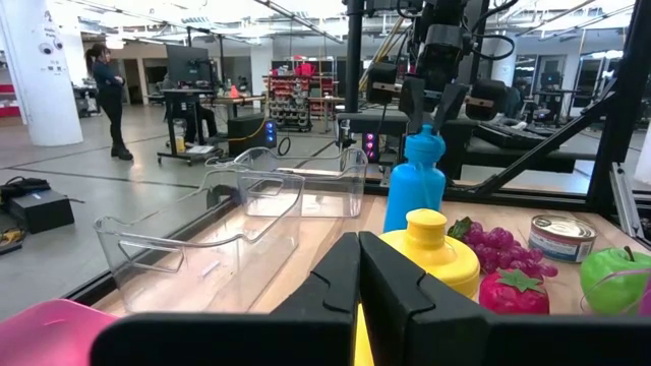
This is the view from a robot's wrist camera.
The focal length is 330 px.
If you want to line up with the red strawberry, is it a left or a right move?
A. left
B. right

B

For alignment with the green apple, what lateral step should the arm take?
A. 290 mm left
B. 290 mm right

B

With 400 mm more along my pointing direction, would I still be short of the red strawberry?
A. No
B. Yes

A

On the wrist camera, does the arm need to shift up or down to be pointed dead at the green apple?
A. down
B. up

A

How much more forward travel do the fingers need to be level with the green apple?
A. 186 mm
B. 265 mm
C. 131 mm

A

